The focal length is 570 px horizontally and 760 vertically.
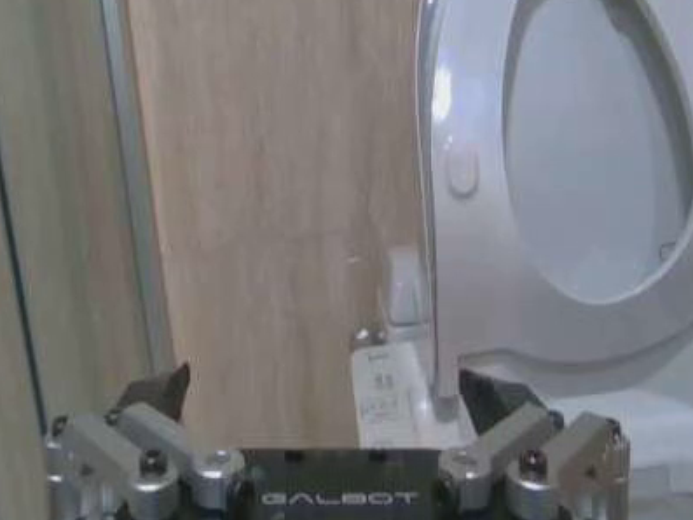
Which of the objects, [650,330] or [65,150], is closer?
[650,330]

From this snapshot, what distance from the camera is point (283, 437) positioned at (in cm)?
97.7

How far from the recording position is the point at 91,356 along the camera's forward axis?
2.607ft

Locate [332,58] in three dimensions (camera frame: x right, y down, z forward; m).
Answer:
(-0.026, -0.246, 0.908)

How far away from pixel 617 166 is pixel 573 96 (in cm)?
7.9

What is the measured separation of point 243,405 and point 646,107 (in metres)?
0.68

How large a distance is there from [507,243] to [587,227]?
0.13 metres

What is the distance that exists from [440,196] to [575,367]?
206mm

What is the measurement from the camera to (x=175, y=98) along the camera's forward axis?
0.91 meters

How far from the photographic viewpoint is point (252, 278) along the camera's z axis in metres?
0.95

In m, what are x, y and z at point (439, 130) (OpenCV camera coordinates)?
(0.096, -0.105, 0.613)

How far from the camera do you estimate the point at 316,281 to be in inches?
37.74

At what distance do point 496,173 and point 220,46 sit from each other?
0.50 meters

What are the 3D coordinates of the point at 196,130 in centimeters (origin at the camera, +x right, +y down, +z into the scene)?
(-25.2, -16.2, 91.5)

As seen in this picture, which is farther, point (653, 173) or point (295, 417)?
point (295, 417)

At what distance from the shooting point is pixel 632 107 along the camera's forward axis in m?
0.68

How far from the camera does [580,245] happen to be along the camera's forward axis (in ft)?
2.23

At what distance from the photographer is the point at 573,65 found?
2.205 feet

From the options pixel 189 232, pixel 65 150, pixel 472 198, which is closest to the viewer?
pixel 472 198

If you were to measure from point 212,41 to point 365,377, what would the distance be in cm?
48.1

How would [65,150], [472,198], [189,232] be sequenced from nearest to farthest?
[472,198], [65,150], [189,232]

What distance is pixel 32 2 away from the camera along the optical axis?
74.8cm

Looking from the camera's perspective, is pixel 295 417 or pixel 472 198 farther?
pixel 295 417
